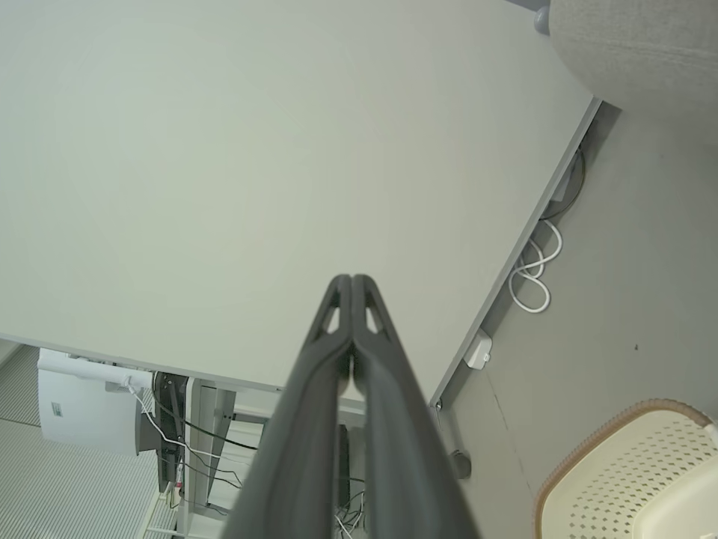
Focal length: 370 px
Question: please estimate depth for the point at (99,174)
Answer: 26.8 in.

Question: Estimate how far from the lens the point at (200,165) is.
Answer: 26.8 in.

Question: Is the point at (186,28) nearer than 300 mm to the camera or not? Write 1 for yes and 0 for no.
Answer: 0

